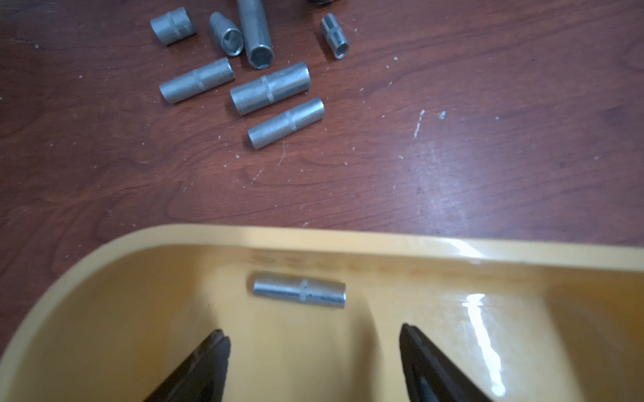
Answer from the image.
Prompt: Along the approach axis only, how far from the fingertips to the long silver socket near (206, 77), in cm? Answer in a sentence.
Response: Only counting the approach direction, the long silver socket near (206, 77) is forward of the fingertip plane by 10.1 centimeters.

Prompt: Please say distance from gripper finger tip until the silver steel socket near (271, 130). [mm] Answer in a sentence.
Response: The straight-line distance between the gripper tips and the silver steel socket near (271, 130) is 104 millimeters.

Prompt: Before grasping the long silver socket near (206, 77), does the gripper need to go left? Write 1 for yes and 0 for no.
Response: 1

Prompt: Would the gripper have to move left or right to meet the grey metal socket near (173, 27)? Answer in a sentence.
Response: In this image, the grey metal socket near (173, 27) sits on the gripper's left.

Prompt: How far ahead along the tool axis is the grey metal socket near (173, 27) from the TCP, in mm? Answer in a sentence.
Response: Counting only the direction the gripper points, the grey metal socket near (173, 27) is ahead of the jaw tips by 123 millimeters.

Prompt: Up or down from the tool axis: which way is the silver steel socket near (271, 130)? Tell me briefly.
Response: The gripper should go up.

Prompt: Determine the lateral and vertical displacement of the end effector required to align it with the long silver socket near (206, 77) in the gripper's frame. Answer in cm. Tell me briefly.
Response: Shift 7.1 centimeters left and 9.1 centimeters up.

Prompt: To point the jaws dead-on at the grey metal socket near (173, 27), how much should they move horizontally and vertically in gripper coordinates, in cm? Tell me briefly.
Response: The gripper should go 9.7 centimeters left and 12.0 centimeters up.

